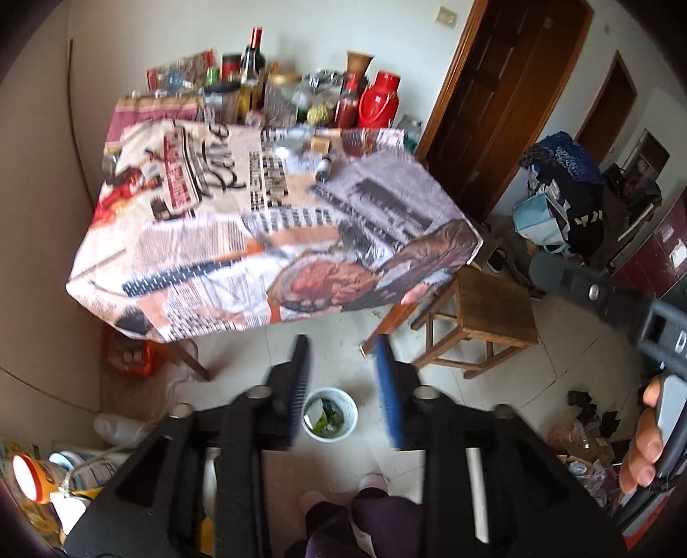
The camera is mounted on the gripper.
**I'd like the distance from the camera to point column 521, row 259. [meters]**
That's 1.550 meters.

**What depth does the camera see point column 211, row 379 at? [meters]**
0.873 meters or so.

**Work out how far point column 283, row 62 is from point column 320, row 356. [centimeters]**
Somewhere around 113.1 centimeters.

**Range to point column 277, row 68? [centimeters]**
About 60.5 centimeters.

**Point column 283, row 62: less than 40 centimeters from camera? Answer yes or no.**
no

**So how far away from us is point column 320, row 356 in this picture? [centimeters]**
Around 103.5 centimeters.

